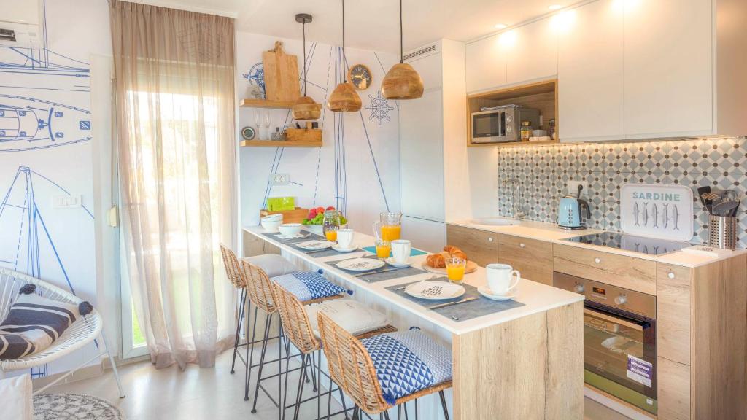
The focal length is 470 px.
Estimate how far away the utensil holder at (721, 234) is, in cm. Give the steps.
Opposite edges: (722, 216), (722, 249)
Real size: about 18.7 cm
Size in the image = 249 - 216 = 33 px
Depth = focal length * real size / size in the image = 470 * 18.7 / 33 = 266.3 cm
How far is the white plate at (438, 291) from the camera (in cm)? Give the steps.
Opposite edges: (404, 290), (465, 290)
Real size: about 24.4 cm
Size in the image = 465 - 404 = 61 px
Depth = focal length * real size / size in the image = 470 * 24.4 / 61 = 188.0 cm
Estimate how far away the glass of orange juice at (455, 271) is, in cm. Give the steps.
Opposite edges: (455, 256), (455, 283)
Real size: about 11.7 cm
Size in the image = 283 - 256 = 27 px
Depth = focal length * real size / size in the image = 470 * 11.7 / 27 = 203.7 cm
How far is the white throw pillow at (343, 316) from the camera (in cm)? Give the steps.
Opposite edges: (308, 319), (386, 315)
Real size: about 37.1 cm
Size in the image = sqrt((386 - 308)^2 + (319 - 315)^2) = 78 px
Depth = focal length * real size / size in the image = 470 * 37.1 / 78 = 223.6 cm
